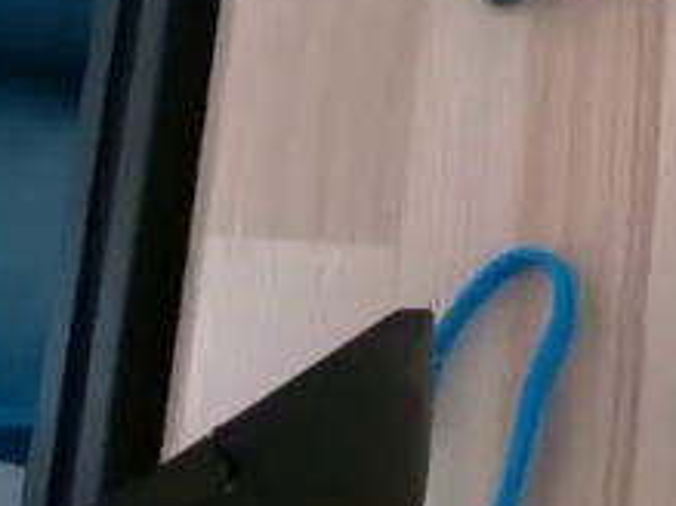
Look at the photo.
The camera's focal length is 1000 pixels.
<question>Kindly provide the distance between the spot at pixel x=575, y=387 and the spot at pixel x=412, y=112. I need it in inches. Leave out the unit.</question>
<answer>2.3</answer>
<question>Is the spot at pixel x=226, y=359 located more distant from the camera compared to the spot at pixel x=575, y=387?</question>
<answer>yes</answer>
<question>How far off is the spot at pixel x=625, y=439 from the spot at pixel x=532, y=504? I need it in inches. Leave out the unit.</question>
<answer>0.8</answer>
<question>How far off is the spot at pixel x=446, y=183 from whoever took this picture? I need it in inches. Leave out the unit.</question>
<answer>7.1</answer>
<question>What's the depth to the spot at pixel x=396, y=248? I need it in inches. Leave out the unit.</question>
<answer>7.3</answer>
<question>What is the distance between the camera and the spot at pixel x=412, y=112? I need it in inches. Leave out the unit.</question>
<answer>7.3</answer>
